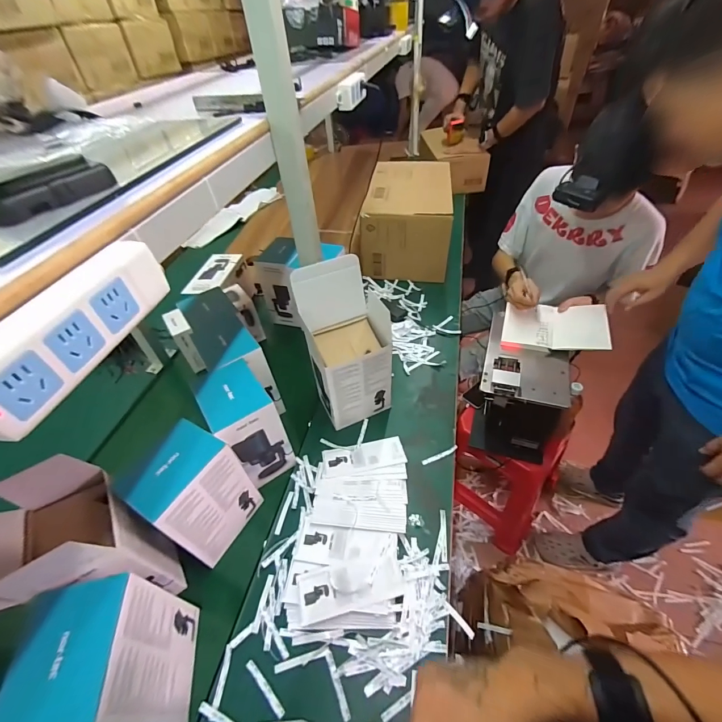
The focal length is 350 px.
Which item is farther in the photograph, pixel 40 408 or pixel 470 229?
pixel 470 229

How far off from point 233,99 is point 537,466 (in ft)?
3.827

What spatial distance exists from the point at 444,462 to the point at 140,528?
0.592 m

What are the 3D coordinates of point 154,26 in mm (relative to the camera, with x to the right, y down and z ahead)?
(-835, -1352, 1431)

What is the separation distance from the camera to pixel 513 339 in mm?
1017

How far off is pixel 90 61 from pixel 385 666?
76.69 inches

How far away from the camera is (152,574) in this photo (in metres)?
0.577

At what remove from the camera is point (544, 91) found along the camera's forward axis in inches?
55.11

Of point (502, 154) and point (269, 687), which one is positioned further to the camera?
point (502, 154)

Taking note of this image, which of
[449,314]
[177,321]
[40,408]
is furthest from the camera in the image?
[449,314]

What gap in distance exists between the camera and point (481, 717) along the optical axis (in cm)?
28.0

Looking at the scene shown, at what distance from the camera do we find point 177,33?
1.612 meters

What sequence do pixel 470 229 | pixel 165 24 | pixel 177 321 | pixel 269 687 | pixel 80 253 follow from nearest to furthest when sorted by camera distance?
pixel 80 253 → pixel 269 687 → pixel 177 321 → pixel 165 24 → pixel 470 229

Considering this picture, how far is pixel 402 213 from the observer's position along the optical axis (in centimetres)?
114.1

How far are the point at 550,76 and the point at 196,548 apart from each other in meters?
1.935

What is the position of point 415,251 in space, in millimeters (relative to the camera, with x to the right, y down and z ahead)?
(188, -378, 1215)

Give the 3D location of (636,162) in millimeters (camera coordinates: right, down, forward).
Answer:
(597, -430, 766)

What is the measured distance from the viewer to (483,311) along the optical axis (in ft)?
4.744

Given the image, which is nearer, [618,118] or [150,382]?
[618,118]

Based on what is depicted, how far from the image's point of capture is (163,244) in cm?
145.9

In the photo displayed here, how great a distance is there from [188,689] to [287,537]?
248mm

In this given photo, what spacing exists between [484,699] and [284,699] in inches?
15.91

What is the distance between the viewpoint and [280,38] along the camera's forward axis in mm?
471
